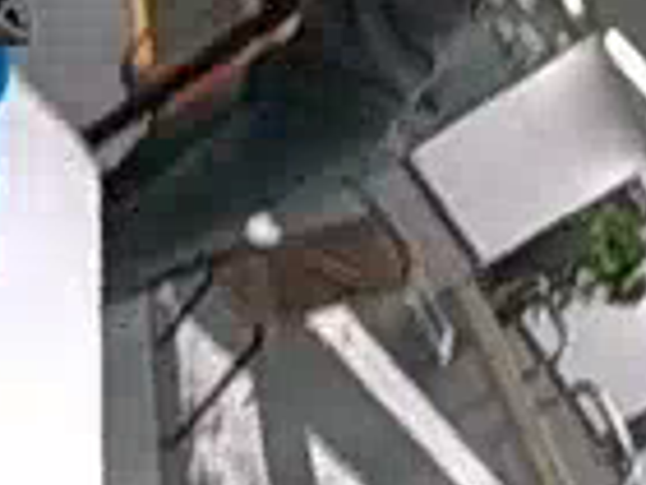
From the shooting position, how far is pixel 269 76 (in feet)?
5.996

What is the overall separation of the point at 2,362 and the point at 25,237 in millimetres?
146

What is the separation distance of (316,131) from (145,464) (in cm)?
97.5

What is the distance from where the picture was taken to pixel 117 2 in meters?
4.572

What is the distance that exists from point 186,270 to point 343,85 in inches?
20.23

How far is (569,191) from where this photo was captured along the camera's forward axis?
31.502 feet

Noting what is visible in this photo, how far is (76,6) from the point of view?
13.318 feet

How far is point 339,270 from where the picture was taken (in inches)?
89.40

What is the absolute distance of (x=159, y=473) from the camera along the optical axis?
237.0 centimetres

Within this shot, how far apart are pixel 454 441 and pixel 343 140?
12.626 feet

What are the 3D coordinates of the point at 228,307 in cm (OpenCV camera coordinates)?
(-31.7, 22.4, 345.2)

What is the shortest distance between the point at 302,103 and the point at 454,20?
30.2 centimetres

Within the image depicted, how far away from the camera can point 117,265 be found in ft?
6.377

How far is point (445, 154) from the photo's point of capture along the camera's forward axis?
372.98 inches

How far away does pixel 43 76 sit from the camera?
11.252ft

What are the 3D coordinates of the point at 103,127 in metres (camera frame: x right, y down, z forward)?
(-0.323, -0.170, 1.534)

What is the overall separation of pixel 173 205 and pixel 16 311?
122.8 centimetres

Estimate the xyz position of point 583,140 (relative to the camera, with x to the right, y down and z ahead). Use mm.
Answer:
(2468, -956, 9411)
